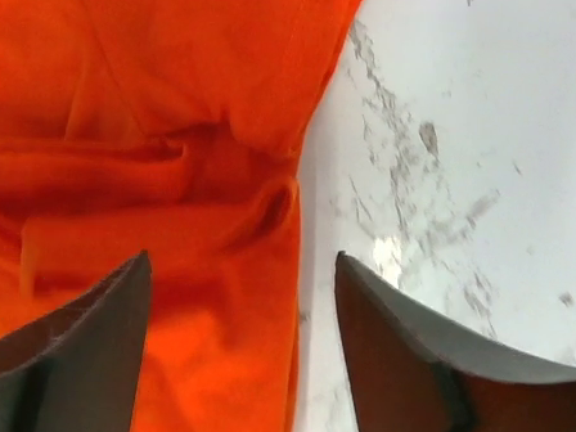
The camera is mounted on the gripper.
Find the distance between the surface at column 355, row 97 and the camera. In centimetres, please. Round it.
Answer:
23cm.
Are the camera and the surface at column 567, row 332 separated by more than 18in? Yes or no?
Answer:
No.
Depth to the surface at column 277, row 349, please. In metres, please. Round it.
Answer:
0.21m.
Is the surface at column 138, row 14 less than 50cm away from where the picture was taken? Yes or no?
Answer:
Yes.
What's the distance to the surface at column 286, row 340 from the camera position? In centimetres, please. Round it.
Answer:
21cm.
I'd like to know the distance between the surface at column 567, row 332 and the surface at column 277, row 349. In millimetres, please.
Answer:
133mm.
